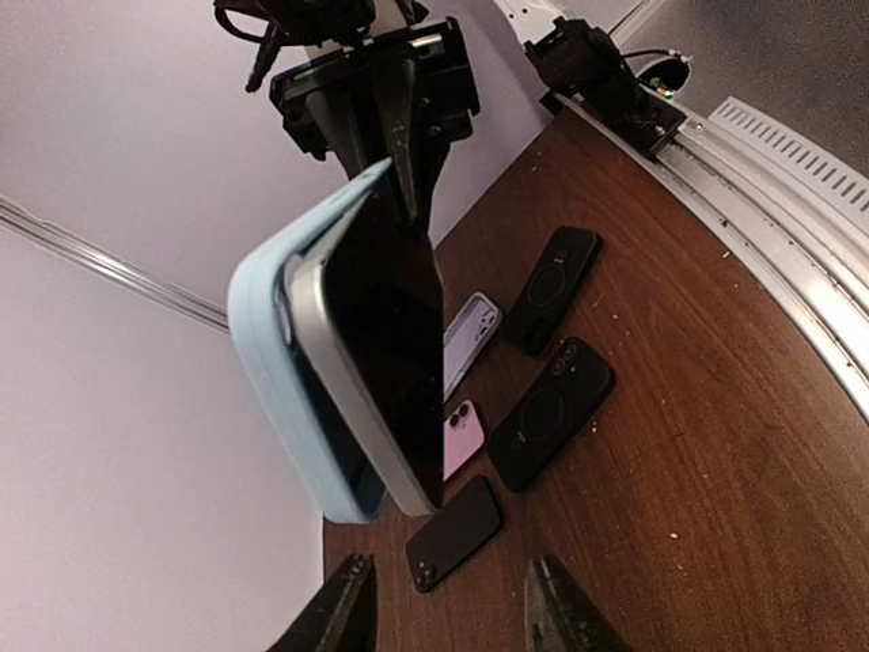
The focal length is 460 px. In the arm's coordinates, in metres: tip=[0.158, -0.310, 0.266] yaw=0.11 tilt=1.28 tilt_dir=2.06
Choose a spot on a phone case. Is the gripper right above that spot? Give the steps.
Phone case: at (469, 519)
Where the gripper would land: (762, 581)
Gap right in the image ≈ -0.268 m
Gap up in the image ≈ 0.118 m
Image right, in the arm's axes = (cos(yaw), sin(yaw)) = (cos(0.11), sin(0.11)) = (0.994, 0.110)
Image up, in the arm's axes = (-sin(yaw), cos(yaw)) = (-0.110, 0.994)
Move = gap right × image right + gap up × image up = -0.268 × (0.994, 0.110) + 0.118 × (-0.110, 0.994) = (-0.279, 0.088) m
New position = tip + move = (0.158, -0.310) + (-0.279, 0.088) = (-0.121, -0.222) m
Length of the move = √((-0.279)² + 0.088²) = 0.293 m
Lined up (within 0.02 m)? 0.293 ≥ 0.02, so no
